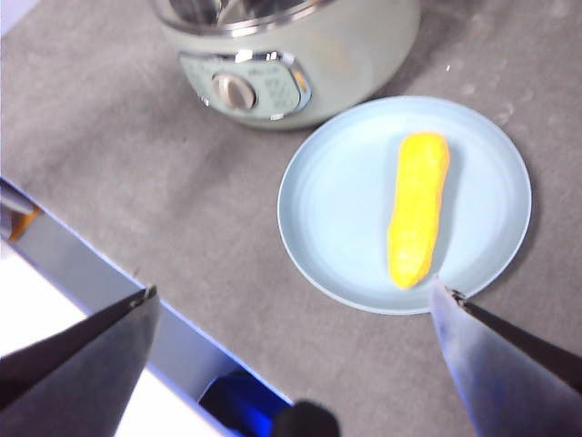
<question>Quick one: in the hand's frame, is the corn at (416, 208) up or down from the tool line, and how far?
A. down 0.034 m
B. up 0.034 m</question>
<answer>A.</answer>
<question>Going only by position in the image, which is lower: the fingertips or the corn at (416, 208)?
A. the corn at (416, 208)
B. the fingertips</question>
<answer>B.</answer>
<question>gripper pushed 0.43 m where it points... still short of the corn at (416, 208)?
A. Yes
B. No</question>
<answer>B.</answer>
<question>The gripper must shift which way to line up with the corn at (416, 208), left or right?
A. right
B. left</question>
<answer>A.</answer>
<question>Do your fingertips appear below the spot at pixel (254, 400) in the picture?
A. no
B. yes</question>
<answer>A.</answer>
